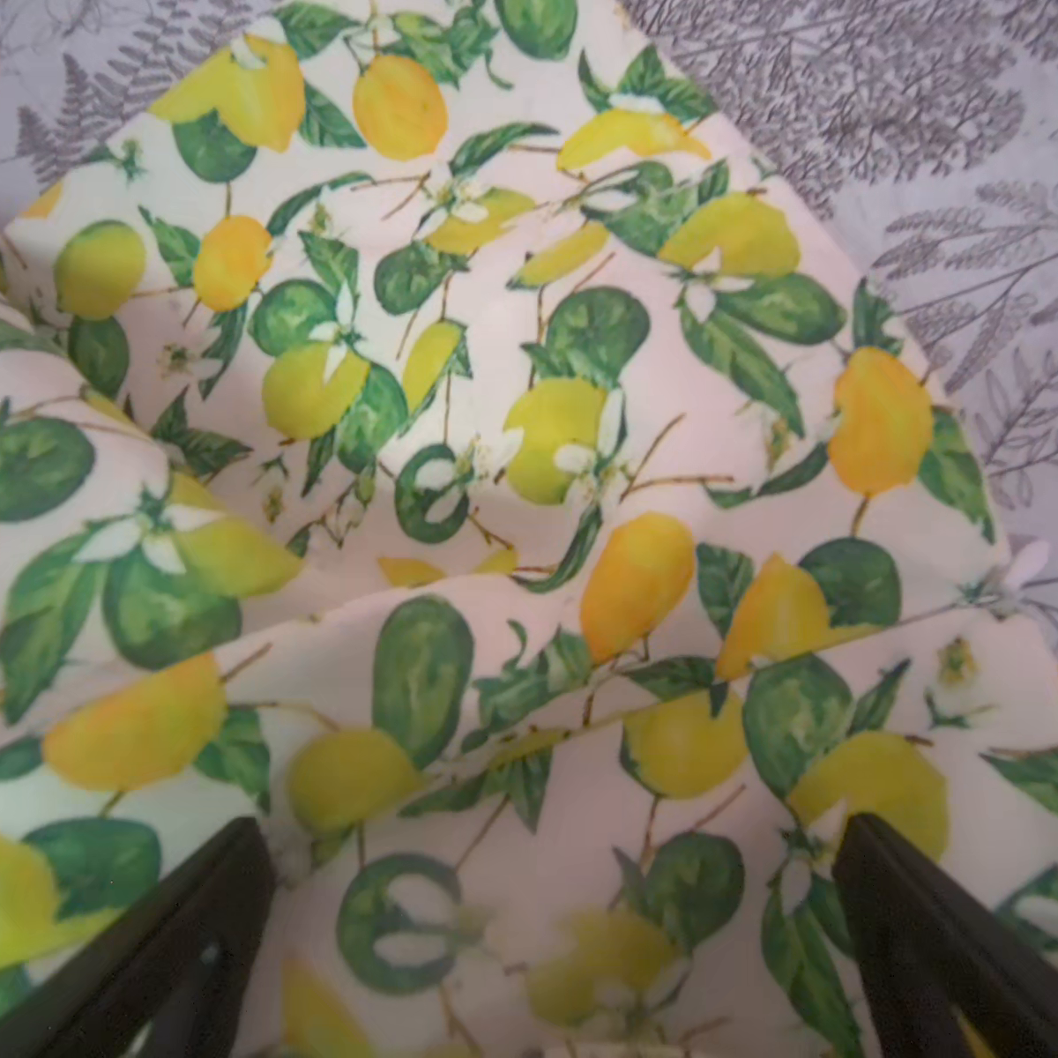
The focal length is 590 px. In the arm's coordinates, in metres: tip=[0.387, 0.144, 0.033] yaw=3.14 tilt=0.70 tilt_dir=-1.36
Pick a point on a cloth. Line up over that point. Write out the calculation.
Cloth: pixel (554, 838)
Where the gripper would land: (567, 839)
Error right in the picture ~ -0.003 m
Error up in the picture ~ 0.000 m
Picture right, in the arm's axes = (cos(yaw), sin(yaw)) = (cos(3.14), sin(3.14)) = (-1.000, 0.002)
Picture up, in the arm's axes = (-sin(yaw), cos(yaw)) = (-0.002, -1.000)
Move = error right * picture right + error up * picture up = -0.003 * (-1.000, 0.002) + 0.000 * (-0.002, -1.000) = (0.003, 0.000) m
Goal = tip + move = (0.387, 0.144) + (0.003, 0.000) = (0.390, 0.144) m
Distance to move = sqrt(0.003**2 + 0.000**2) = 0.003 m
Lined up before moving (within 0.02 m)? 0.003 < 0.02, so yes
